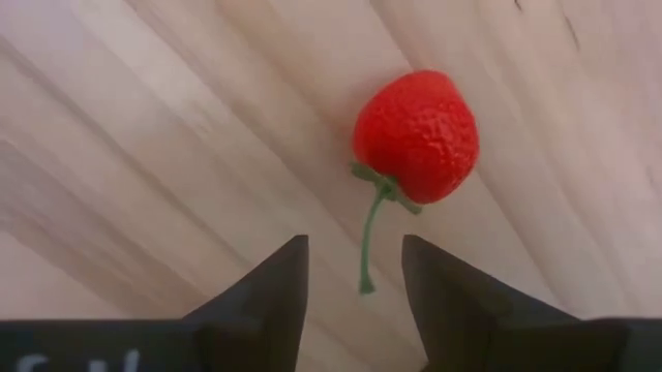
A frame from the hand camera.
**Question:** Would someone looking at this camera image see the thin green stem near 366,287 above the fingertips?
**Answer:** no

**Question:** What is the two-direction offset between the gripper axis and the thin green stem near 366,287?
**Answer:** 0.6 centimeters right / 3.6 centimeters down

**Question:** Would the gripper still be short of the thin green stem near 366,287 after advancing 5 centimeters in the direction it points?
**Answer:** no

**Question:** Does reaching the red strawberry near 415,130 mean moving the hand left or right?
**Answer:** right

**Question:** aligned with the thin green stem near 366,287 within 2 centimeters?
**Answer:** no

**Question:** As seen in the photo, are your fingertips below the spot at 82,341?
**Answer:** no

